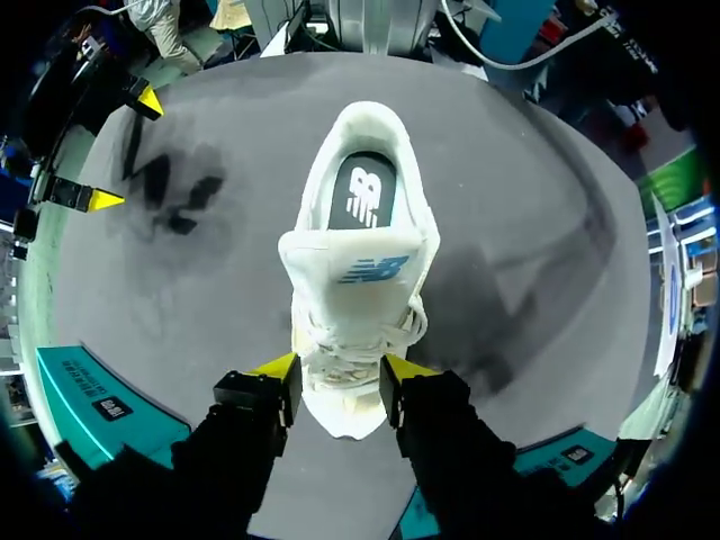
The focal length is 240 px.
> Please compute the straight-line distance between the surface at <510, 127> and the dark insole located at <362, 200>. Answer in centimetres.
They're about 30.4 centimetres apart.
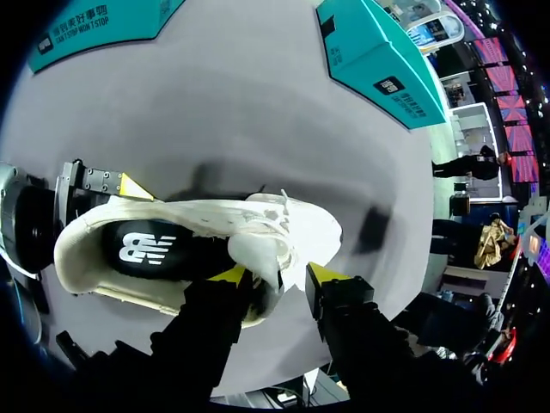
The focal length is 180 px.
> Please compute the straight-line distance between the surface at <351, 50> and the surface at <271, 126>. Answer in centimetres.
They're about 21.5 centimetres apart.
